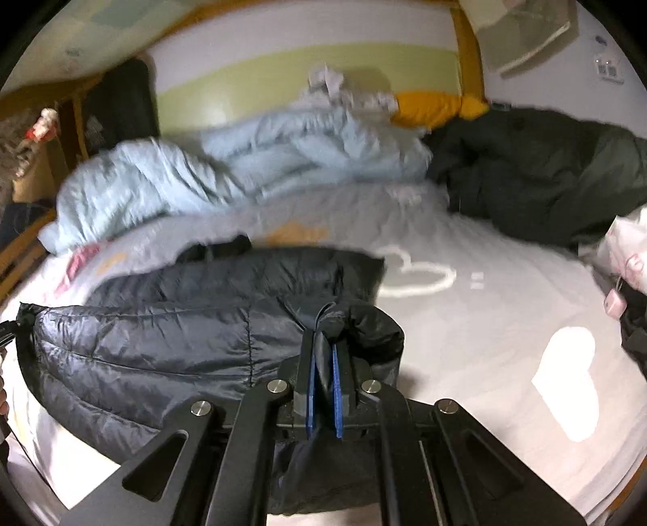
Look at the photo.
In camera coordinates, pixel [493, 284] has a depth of 282 millimeters.
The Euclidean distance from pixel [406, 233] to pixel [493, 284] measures 195 millimeters.
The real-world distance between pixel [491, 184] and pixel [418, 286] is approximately 237 millimeters.
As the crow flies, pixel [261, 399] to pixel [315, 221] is 485 millimeters.
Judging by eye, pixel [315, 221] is 530 millimeters from the camera.
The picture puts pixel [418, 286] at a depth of 313 millimeters.
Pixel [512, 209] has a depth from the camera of 318 millimeters.
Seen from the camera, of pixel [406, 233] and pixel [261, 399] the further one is pixel [406, 233].
